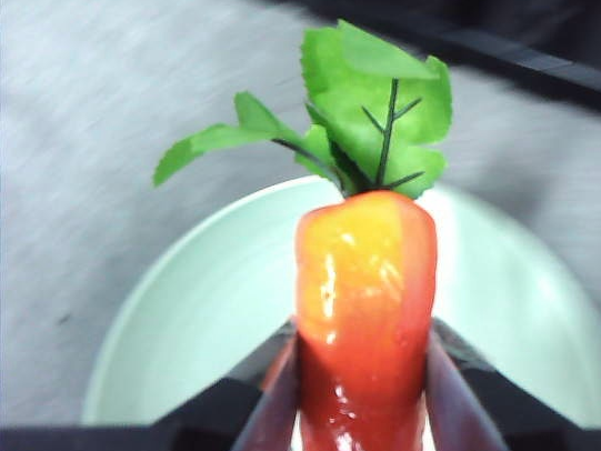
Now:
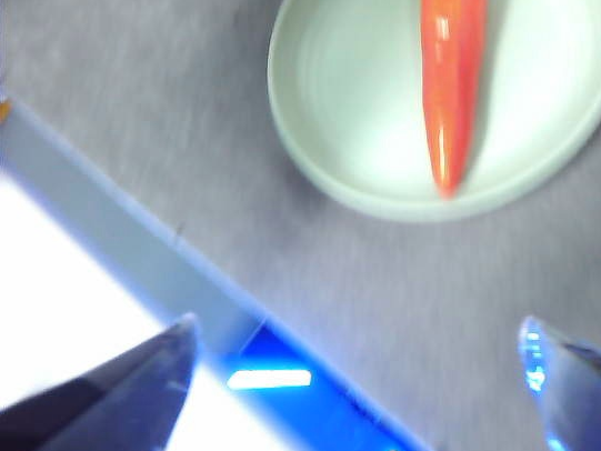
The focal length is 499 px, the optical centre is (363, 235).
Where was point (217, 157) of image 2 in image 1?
out of view
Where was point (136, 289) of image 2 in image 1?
out of view
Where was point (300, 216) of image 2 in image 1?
out of view
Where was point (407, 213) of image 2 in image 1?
out of view
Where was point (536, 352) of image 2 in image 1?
out of view
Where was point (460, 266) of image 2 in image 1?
out of view
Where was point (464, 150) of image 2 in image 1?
out of view
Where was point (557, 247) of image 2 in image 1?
out of view
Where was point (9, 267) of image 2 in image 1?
out of view
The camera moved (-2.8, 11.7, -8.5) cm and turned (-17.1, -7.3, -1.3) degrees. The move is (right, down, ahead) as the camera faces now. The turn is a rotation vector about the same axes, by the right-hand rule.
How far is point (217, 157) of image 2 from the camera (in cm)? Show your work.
Match in image 1: out of view, so can't triangulate
Depth ≈ 34.1 cm
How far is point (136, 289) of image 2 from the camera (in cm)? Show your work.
Match in image 1: out of view, so can't triangulate
Depth ≈ 34.4 cm
